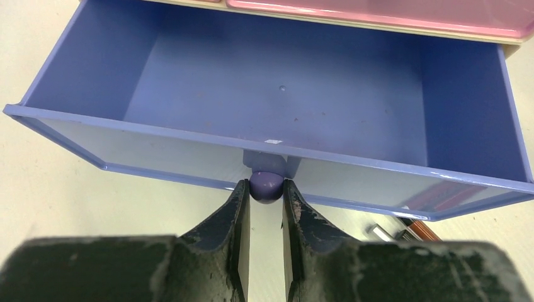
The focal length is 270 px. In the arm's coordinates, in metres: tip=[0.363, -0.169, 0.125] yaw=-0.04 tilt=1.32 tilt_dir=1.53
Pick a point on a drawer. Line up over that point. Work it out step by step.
Drawer: at (191, 95)
Going straight down, the gripper lands at: (267, 185)
Offset right in the picture: about -0.057 m
Offset up in the picture: about 0.080 m
Picture right, in the arm's axes = (cos(yaw), sin(yaw)) = (cos(-0.04), sin(-0.04)) = (0.999, -0.040)
Picture up, in the arm's axes = (-sin(yaw), cos(yaw)) = (0.040, 0.999)
Move = offset right * picture right + offset up * picture up = -0.057 * (0.999, -0.040) + 0.080 * (0.040, 0.999) = (-0.054, 0.082) m
Target = tip + move = (0.363, -0.169) + (-0.054, 0.082) = (0.309, -0.087) m
Distance to move = sqrt((-0.054)^2 + 0.082^2) = 0.098 m
Lined up to begin with (within 0.02 m)? 0.098 >= 0.02, so no
